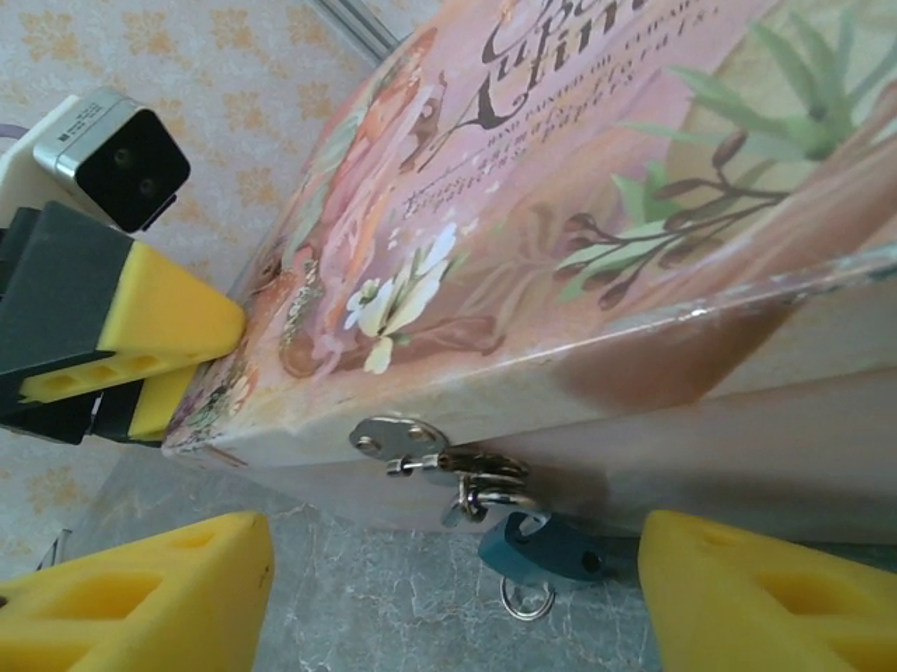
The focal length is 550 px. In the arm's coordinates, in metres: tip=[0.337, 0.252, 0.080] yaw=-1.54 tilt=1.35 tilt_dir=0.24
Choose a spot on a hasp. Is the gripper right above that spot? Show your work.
Hasp: pixel (416, 445)
Where the gripper would land: (645, 628)
Offset right in the picture ≈ 0.001 m
Offset up in the picture ≈ 0.013 m
Picture right, in the arm's axes = (cos(yaw), sin(yaw)) = (cos(-1.54), sin(-1.54)) = (0.031, -1.000)
Picture up, in the arm's axes = (-sin(yaw), cos(yaw)) = (1.000, 0.031)
Move = offset right × picture right + offset up × picture up = 0.001 × (0.031, -1.000) + 0.013 × (1.000, 0.031) = (0.013, -0.001) m
New position = tip + move = (0.337, 0.252) + (0.013, -0.001) = (0.350, 0.251) m
Length of the move = √(0.013² + (-0.001)²) = 0.013 m
Lined up (within 0.02 m)? 0.013 < 0.02, so yes
